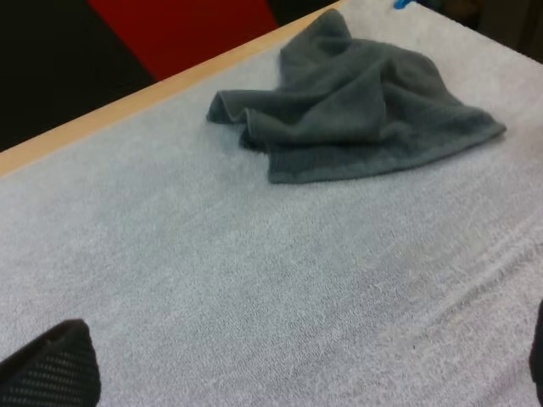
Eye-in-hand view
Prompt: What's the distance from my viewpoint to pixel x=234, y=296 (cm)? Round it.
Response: about 46 cm

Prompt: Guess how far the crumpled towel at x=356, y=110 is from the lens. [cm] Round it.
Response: about 60 cm

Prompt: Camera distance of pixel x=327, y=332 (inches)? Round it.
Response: about 17 in

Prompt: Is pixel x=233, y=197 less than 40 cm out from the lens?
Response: nope

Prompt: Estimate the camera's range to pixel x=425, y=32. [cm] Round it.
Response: about 74 cm

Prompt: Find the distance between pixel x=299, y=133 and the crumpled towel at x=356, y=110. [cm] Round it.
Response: about 7 cm

